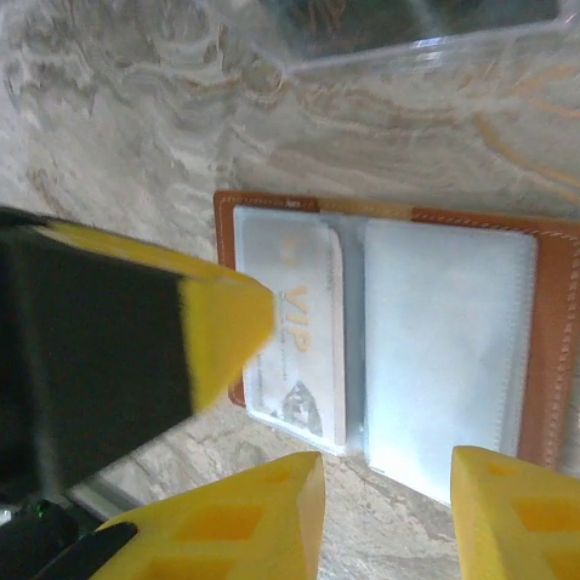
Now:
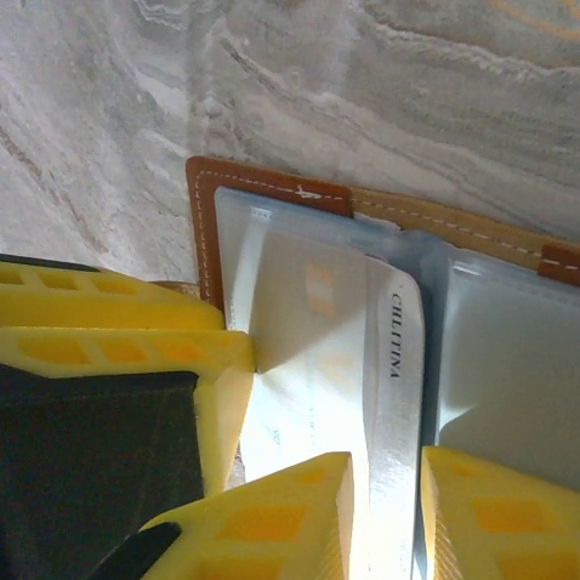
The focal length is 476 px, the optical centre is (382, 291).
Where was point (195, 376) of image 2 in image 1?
moved
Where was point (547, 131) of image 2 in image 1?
[389, 158]
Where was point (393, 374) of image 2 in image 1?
[329, 289]
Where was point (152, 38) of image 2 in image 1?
[184, 129]
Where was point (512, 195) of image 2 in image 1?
[379, 190]
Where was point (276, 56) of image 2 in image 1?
[260, 134]
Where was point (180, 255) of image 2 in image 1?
hidden
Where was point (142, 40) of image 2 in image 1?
[177, 130]
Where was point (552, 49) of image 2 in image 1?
[386, 123]
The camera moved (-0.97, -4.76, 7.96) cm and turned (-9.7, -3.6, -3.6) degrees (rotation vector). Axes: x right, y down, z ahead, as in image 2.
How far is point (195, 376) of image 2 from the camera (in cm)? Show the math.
Match in image 1: it moved, so can't triangulate
Depth by eye ≈ 9.5 cm
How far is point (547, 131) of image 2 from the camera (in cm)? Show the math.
Match in image 1: (389, 158)
Lens distortion: small
With the camera's turn undone = (389, 158) rotated by (9.7, 3.6, 3.6) degrees = (432, 67)
Shift in x = 432 - 547 = -115 px
Pixels from centre = 432 - 382 = 50 px
Depth = (focal length × move right - pixels from centre × move ahead) / shift = (476 × (-0.97) - 50 × 7.96) / (-115) = (-461.72 - 398) / (-115) = -859.72 / (-115) = 7.5 cm
